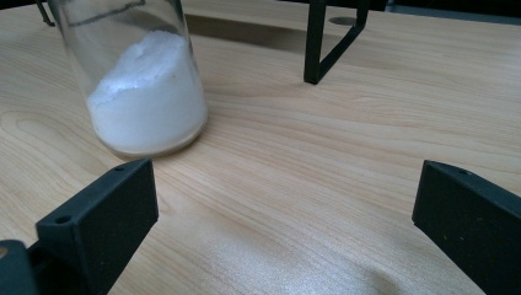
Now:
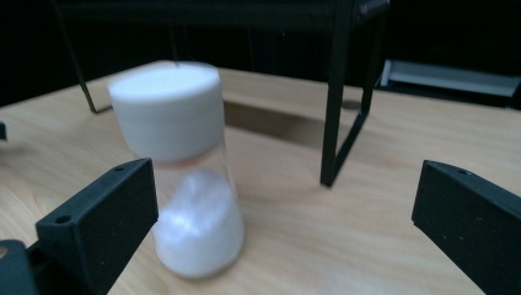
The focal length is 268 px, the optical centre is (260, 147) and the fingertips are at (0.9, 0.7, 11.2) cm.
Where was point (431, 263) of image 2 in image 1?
[429, 146]
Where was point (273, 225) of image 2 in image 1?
[245, 115]
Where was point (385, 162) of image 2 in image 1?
[380, 65]
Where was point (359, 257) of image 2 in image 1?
[344, 142]
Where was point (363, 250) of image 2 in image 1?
[349, 136]
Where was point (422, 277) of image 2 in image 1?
[417, 158]
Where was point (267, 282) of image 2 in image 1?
[230, 163]
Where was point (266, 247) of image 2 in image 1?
[233, 133]
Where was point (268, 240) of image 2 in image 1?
[237, 127]
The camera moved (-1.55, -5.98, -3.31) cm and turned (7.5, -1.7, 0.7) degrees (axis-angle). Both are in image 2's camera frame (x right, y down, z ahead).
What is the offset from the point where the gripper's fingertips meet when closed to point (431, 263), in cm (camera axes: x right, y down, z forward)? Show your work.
Same point in image 1: (429, 146)
Lens distortion: small
Without the rotation = (429, 146) rotated by (-7.5, 1.7, -0.7) degrees = (442, 179)
Disparity in y = 179 - 263 = -84 px
Pixels from centre = 179 - 147 = 32 px
Depth = (focal length × move down - pixels from centre × move ahead) / disparity = (268 × (-5.98) - 32 × (-3.31)) / (-84) = (-1602.64 - (-105.92)) / (-84) = -1496.72 / (-84) = 17.8 cm
Right of the camera ≈ 11.6 cm
Down from the camera ≈ 7.8 cm
Offset = (right, down, depth) - fingertips = (11.6, 7.8, 17.8) - (0.9, 0.7, 11.2) = (10.7, 7.1, 6.6) cm
Between the fingers? no
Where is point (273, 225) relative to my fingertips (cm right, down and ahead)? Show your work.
Same point in image 1: (245, 115)
Lens distortion: small
Without the rotation = (245, 115) rotated by (-7.5, 1.7, -0.7) degrees = (253, 150)
Disparity in y = 150 - 225 = -75 px
Pixels from centre = 150 - 147 = 3 px
Depth = (focal length × move down - pixels from centre × move ahead) / disparity = (268 × (-5.98) - 3 × (-3.31)) / (-75) = (-1602.64 - (-9.93)) / (-75) = -1592.71 / (-75) = 21.2 cm
Right of the camera = (x - centre x) × depth / focal length = (273 - 260) × 21.2 / 268 = 1.0 cm
Down from the camera = (y - centre y) × depth / focal length = (225 - 147) × 21.2 / 268 = 6.2 cm
Offset = (right, down, depth) - fingertips = (1.0, 6.2, 21.2) - (0.9, 0.7, 11.2) = (0.1, 5.5, 10.0) cm
Between the fingers? no
